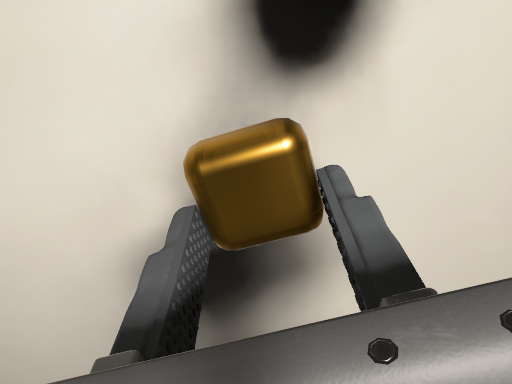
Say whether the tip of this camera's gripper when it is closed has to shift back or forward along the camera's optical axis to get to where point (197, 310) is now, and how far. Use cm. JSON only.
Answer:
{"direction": "back", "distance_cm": 3.2}

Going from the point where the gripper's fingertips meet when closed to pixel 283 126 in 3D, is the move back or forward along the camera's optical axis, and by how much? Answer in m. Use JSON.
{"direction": "back", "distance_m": 0.020}

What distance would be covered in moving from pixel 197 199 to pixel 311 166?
0.157 ft

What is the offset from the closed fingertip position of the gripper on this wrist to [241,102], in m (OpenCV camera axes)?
(-0.010, -0.053, 0.034)

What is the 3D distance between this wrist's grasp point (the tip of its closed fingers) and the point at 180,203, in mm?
79

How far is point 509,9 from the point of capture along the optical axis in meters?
0.168

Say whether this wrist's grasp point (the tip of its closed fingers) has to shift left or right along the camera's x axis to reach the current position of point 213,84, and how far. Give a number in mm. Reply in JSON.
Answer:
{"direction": "left", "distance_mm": 24}

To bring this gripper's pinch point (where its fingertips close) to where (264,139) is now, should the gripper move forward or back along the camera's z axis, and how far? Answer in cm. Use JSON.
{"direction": "back", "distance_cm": 2.1}

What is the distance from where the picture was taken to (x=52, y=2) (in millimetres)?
165

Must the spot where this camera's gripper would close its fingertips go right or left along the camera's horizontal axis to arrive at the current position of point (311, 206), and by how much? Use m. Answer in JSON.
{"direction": "right", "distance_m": 0.020}

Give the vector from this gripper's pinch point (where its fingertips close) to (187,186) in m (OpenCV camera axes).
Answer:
(-0.043, -0.009, 0.058)

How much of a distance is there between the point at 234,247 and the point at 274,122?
56mm

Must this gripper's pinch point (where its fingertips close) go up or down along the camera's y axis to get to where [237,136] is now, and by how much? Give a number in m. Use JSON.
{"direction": "up", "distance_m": 0.027}

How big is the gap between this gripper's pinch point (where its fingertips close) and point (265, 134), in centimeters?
3.4

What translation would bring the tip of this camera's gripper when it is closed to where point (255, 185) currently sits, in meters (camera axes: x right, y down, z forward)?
(-0.002, -0.008, -0.015)

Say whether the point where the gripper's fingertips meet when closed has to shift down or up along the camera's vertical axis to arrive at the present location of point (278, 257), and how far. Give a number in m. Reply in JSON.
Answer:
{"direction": "down", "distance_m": 0.038}

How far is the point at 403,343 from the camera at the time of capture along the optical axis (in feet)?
0.189

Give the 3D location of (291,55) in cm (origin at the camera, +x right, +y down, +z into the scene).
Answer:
(1.8, -6.8, 17.7)

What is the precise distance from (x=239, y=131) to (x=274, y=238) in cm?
4.8

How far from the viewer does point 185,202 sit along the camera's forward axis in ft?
0.713
